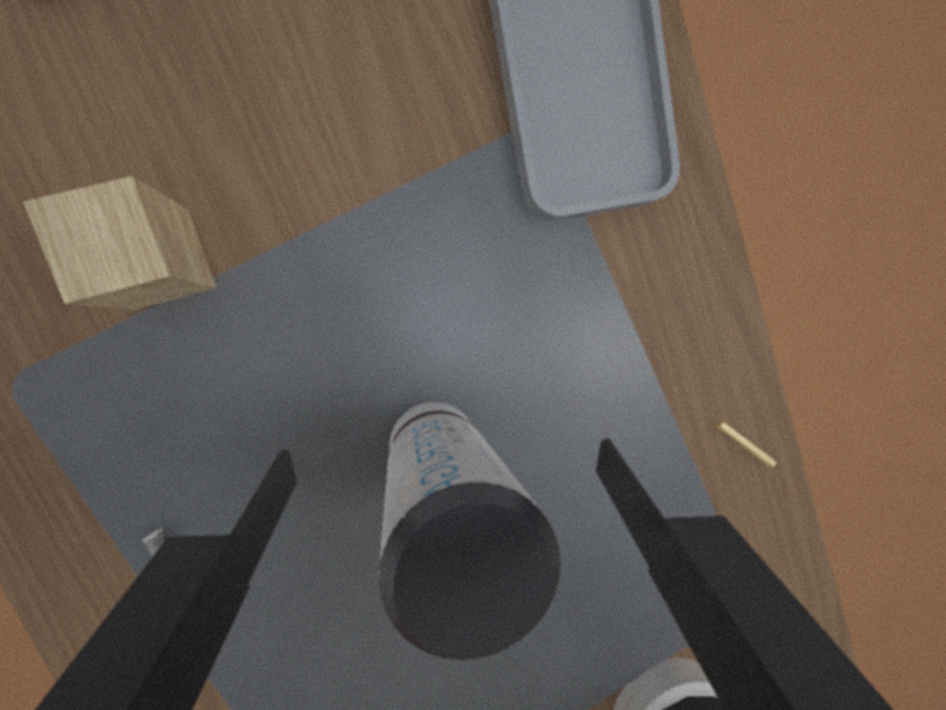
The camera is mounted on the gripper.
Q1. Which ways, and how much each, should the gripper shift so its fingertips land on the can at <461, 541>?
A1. 0cm to the right, 1cm down and 2cm back in the gripper frame.

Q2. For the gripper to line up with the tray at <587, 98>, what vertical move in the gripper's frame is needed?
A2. Estimate: 12cm up.

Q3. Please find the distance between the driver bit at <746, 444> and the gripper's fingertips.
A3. That's about 26cm.

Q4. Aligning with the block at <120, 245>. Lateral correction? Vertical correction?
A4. 14cm to the left and 5cm up in the gripper's frame.

